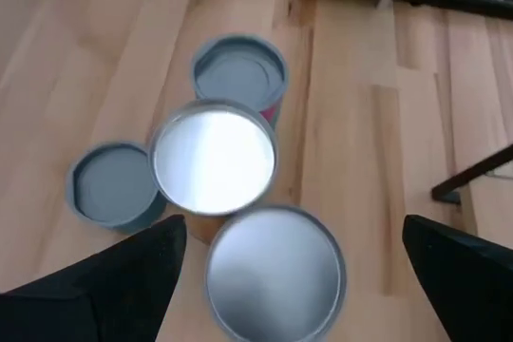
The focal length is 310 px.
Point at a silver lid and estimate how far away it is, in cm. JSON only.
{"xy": [214, 146], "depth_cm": 16.6}
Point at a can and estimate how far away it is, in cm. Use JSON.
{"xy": [239, 74], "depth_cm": 20.6}
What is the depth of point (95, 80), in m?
0.280
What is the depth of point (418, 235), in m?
0.104
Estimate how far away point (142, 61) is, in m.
0.294
